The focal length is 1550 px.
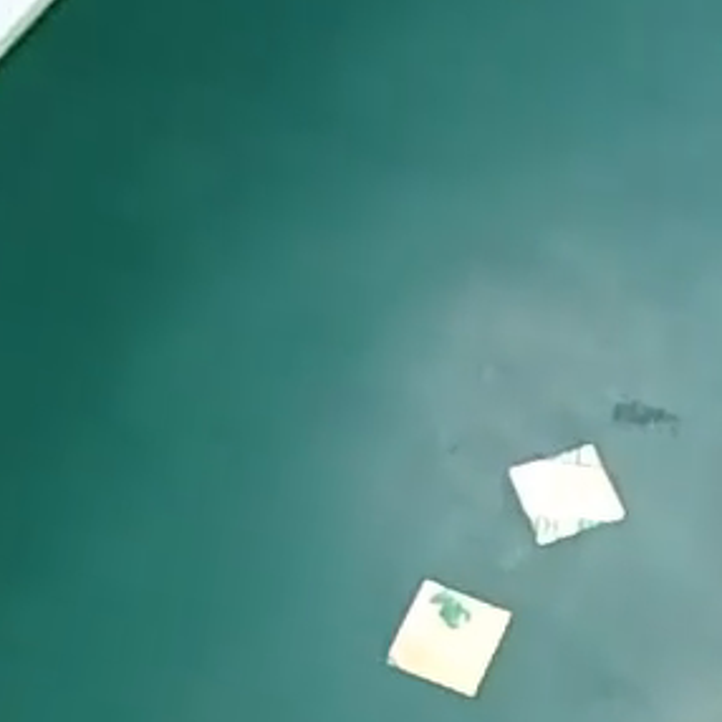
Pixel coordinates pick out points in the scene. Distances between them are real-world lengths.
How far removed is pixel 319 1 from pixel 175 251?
0.241 feet

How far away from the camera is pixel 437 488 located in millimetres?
263

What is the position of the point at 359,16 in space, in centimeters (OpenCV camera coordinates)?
(0.0, -7.3, 33.6)

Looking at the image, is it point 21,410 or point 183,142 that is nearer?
point 21,410

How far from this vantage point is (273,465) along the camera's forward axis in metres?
0.272

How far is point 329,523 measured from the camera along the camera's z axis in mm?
262

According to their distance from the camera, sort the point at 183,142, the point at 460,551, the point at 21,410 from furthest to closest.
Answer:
the point at 183,142 > the point at 21,410 > the point at 460,551

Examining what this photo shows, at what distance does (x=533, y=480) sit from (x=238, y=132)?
10.4 centimetres

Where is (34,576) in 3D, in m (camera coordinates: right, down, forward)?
(-0.053, 0.035, 0.260)

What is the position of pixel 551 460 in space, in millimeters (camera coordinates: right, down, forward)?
(32, 17, 260)

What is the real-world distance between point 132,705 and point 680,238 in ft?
0.434

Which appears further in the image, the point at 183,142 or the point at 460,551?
the point at 183,142

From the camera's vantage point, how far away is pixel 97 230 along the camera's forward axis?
0.302 metres

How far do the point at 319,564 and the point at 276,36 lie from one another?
126 millimetres

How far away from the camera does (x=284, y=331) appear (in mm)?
289

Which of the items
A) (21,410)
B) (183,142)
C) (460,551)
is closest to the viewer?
(460,551)

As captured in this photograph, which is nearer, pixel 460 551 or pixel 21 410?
pixel 460 551

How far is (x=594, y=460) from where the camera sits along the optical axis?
258mm

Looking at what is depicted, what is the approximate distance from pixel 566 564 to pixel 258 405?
65 millimetres

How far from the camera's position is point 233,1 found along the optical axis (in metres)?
0.336

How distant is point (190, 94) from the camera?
0.323m

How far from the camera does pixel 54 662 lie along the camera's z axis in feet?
0.818

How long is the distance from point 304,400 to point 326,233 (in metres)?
0.040
